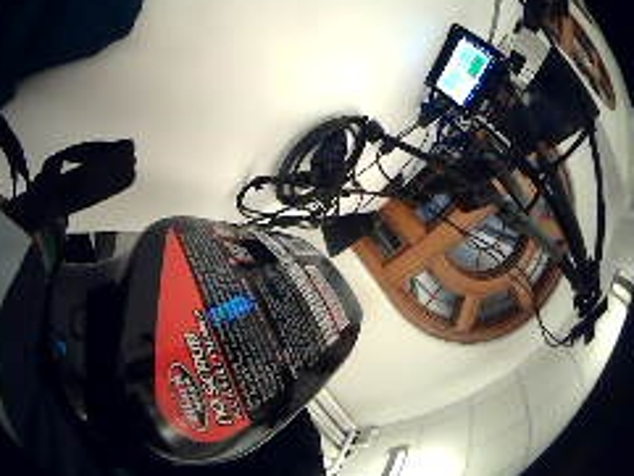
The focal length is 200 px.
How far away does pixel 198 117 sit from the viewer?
111mm

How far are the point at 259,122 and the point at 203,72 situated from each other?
0.066 metres

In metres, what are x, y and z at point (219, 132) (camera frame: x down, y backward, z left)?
(-0.085, -0.134, 0.078)

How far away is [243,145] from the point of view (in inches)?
6.31

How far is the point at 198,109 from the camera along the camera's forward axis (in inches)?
4.16

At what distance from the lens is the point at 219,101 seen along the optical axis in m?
0.110

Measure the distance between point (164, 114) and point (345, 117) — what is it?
18.8 cm

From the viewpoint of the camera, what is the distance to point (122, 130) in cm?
8.0

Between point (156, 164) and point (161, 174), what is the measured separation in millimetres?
14

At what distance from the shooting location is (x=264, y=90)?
0.404 feet

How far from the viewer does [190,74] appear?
0.082 meters

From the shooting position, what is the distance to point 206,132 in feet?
0.416

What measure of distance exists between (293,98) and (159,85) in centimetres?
11.0

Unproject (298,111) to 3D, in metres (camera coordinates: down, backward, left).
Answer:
(-0.118, -0.162, 0.014)

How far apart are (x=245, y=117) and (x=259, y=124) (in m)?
0.016

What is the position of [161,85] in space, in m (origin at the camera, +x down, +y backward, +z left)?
(-0.094, -0.075, 0.095)

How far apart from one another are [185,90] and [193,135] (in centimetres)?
3.9

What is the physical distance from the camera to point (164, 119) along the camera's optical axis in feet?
0.314
